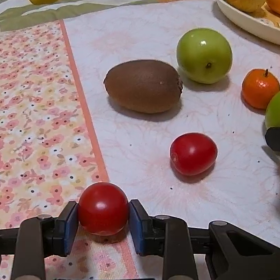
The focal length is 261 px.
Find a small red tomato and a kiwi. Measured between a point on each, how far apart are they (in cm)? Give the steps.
Small red tomato: pixel (103, 208), depth ≈ 14.1 cm
Kiwi: pixel (143, 86), depth ≈ 20.0 cm
Difference in the image plane ≈ 8.8 cm
Depth difference = 20.0 - 14.1 = 5.9 cm
Distance = sqrt(difference in the image plane^2 + depth difference^2) = sqrt(8.8^2 + 5.9^2) = 10.6 cm
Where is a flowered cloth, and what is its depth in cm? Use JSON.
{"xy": [25, 115], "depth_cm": 23.8}
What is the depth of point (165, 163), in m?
0.192
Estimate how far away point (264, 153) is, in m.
0.185
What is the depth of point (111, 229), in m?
0.142
